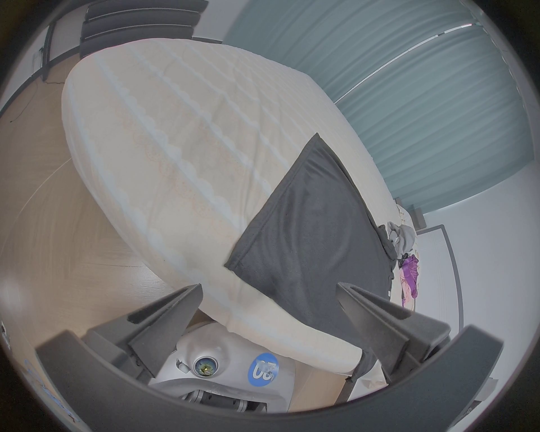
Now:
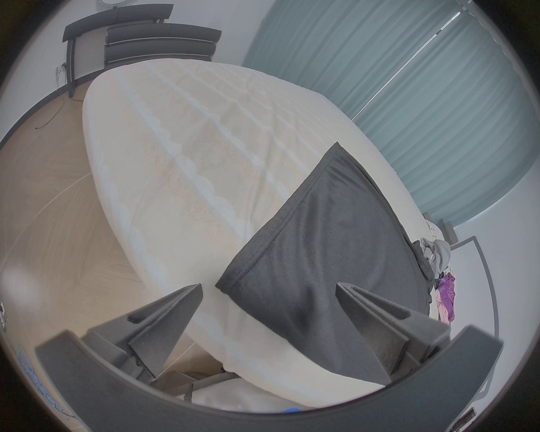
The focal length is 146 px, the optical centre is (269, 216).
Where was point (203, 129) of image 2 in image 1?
[197, 129]
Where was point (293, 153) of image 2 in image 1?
[276, 149]
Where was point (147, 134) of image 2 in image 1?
[145, 136]
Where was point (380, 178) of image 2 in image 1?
[355, 166]
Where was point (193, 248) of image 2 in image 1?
[203, 240]
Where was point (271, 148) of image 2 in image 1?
[258, 145]
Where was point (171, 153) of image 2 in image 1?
[172, 157]
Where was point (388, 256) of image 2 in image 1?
[353, 238]
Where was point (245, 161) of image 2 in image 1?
[236, 161]
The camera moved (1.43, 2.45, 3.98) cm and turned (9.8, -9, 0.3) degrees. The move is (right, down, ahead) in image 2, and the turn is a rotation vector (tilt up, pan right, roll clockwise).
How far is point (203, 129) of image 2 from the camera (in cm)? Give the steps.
In image 1: (197, 129)
Lens distortion: too large to triangulate
Depth ≈ 16.0 cm
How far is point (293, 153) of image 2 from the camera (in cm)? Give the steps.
In image 1: (276, 149)
Lens distortion: small
With the camera's turn undone = (276, 149) rotated by (-9.8, 9, -0.3) degrees = (298, 176)
Disparity in y = 176 - 153 = 23 px
Pixels from centre = 176 - 216 = -40 px
Depth = (focal length · move down - pixels from centre · move ahead) / disparity = (146 · 2.45 - (-40) · 3.98) / 23 = (357.7 - (-159.2)) / 23 = 516.9 / 23 = 22.5 cm
